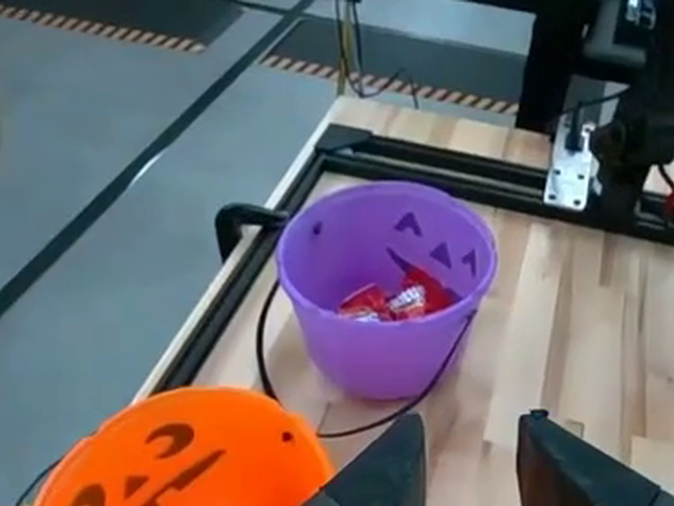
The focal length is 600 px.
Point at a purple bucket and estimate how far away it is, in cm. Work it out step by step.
Location: (383, 226)
Edge pixels: (357, 185), (433, 378)
Span in the image = sqrt((433 - 357)**2 + (378 - 185)**2) = 207 px
Physical span ~ 18.8 cm
Depth = focal length * physical span / span in the image = 600 * 18.8 / 207 = 54.5 cm
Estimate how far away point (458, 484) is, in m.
0.503
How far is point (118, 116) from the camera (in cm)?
232.8
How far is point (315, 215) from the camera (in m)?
0.524
